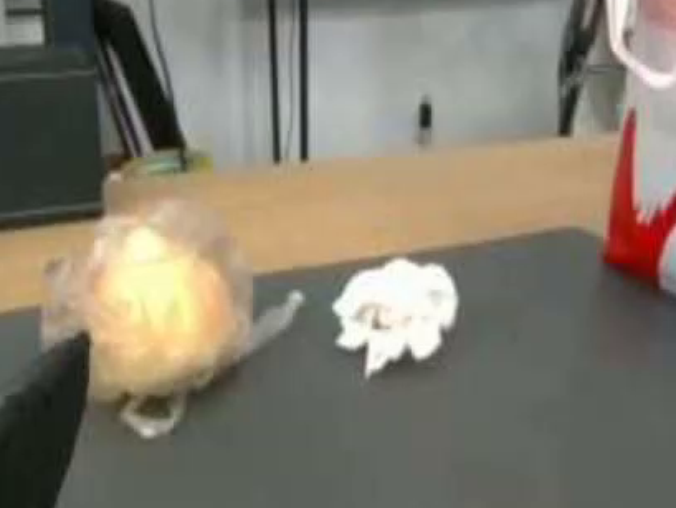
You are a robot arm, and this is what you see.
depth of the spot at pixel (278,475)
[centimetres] Around 32.7 centimetres.
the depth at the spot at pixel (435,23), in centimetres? Around 341.6 centimetres.
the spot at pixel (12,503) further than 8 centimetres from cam Yes.
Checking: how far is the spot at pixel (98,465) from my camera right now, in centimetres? Around 33.4 centimetres.
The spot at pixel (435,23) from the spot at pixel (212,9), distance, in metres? Around 0.944 metres.
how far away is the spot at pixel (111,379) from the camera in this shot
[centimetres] Around 35.9 centimetres.
